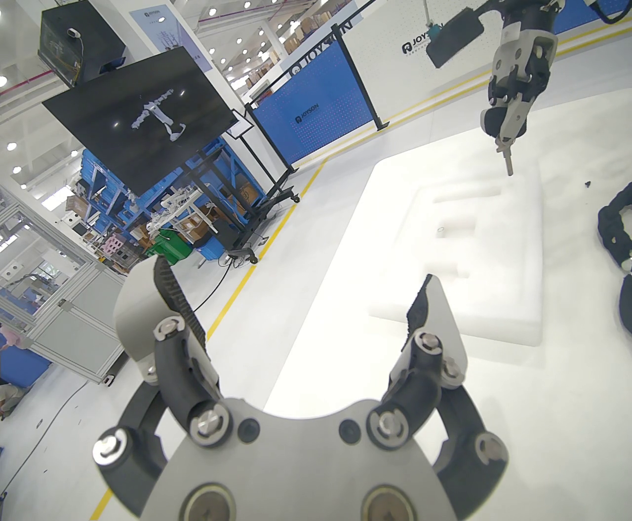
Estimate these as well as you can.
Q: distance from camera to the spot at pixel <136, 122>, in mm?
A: About 1783 mm
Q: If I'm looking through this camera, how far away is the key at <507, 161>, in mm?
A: About 326 mm
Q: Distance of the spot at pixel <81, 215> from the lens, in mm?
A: About 3949 mm
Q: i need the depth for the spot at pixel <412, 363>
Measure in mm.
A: About 76 mm
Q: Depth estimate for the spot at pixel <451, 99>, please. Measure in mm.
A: About 2291 mm
